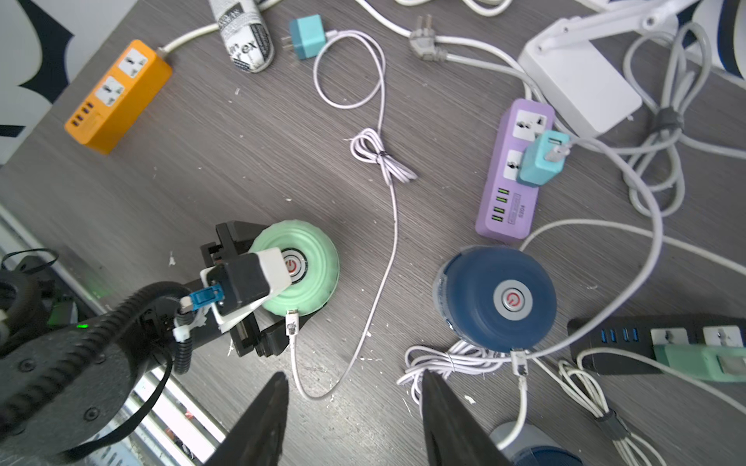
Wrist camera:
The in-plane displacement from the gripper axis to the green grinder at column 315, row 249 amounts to 1.6 in to the left and 1.0 in down.
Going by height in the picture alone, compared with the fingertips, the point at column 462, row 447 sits lower.
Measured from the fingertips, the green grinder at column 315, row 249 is 5.7 in away.
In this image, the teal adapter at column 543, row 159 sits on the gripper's right.
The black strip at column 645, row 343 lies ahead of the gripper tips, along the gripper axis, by 5.3 in.
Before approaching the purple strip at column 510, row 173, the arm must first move 6.9 in to the right and 0.5 in up.
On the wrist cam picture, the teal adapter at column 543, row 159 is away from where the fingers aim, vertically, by 1.4 in up.
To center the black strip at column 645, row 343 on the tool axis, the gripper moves 11.6 in to the right and 4.9 in down.
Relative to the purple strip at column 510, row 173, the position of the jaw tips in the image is lower.
